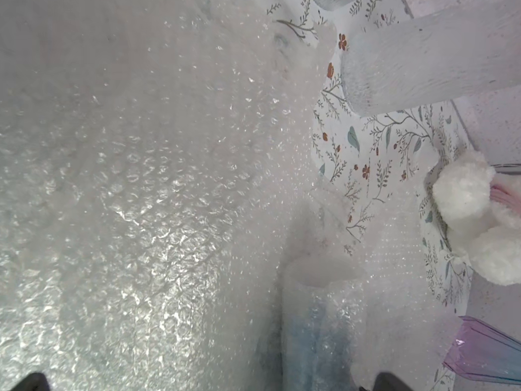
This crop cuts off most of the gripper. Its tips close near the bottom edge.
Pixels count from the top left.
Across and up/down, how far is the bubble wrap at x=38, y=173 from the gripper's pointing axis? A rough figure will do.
Shift 9 centimeters left and 2 centimeters up.
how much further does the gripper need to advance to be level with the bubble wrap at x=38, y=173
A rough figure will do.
Still 10 centimeters.
